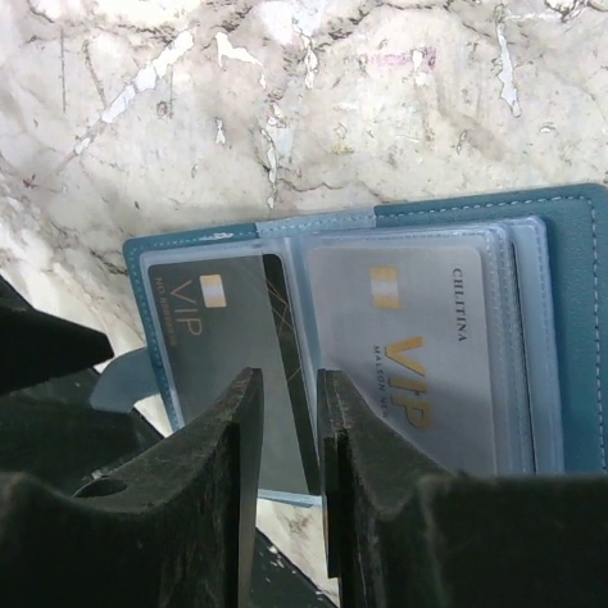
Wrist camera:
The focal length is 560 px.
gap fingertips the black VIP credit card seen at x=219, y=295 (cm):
5.0
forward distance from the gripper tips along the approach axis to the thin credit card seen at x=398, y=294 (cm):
1.3
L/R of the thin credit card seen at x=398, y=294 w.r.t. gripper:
right
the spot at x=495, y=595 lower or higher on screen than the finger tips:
lower
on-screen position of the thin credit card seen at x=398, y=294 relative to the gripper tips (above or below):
above
